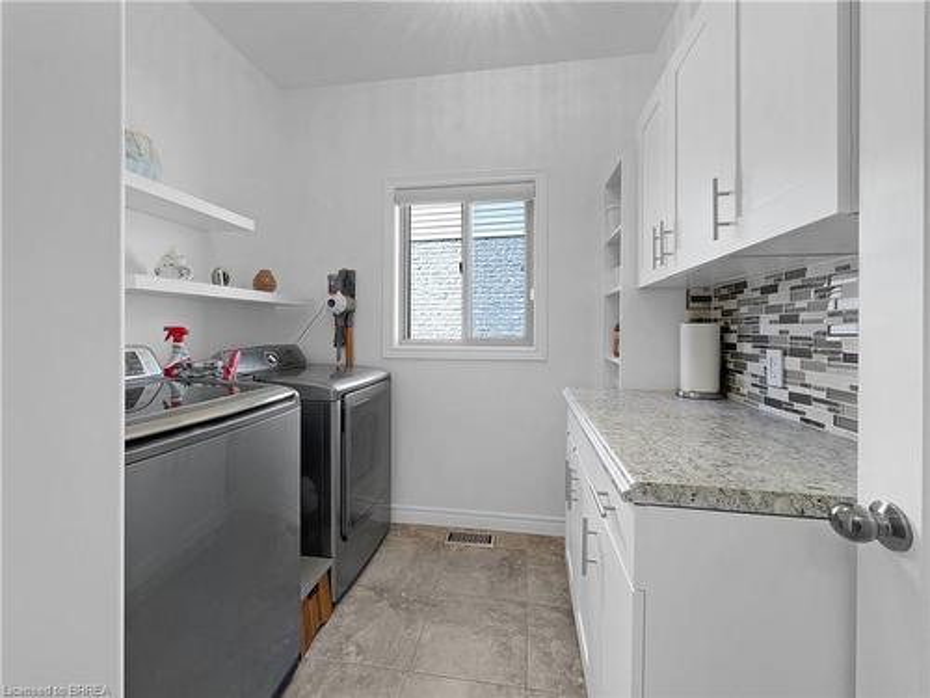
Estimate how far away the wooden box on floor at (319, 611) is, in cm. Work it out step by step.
Opposite edges: (305, 557), (305, 653)
True size ≈ 37.4 cm
Size in pixels = 653 − 557 = 96 px
Focal length ≈ 450 px
Depth = focal length × true size / size in pixels = 450 × 37.4 / 96 = 175.3 cm
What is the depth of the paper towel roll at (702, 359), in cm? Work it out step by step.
Opposite edges: (700, 322), (699, 397)
True size ≈ 30.8 cm
Size in pixels = √((700 − 699)² + (397 − 322)²) = 75 px
Depth = focal length × true size / size in pixels = 450 × 30.8 / 75 = 184.8 cm
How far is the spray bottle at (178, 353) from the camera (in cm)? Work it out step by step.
Opposite edges: (173, 324), (174, 375)
True size ≈ 21.0 cm
Size in pixels = √((174 − 173)² + (375 − 324)²) = 51 px
Depth = focal length × true size / size in pixels = 450 × 21.0 / 51 = 185.3 cm
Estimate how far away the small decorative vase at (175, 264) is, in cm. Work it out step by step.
Opposite edges: (153, 271), (193, 271)
True size ≈ 16.9 cm
Size in pixels = 193 − 153 = 40 px
Depth = focal length × true size / size in pixels = 450 × 16.9 / 40 = 190.1 cm
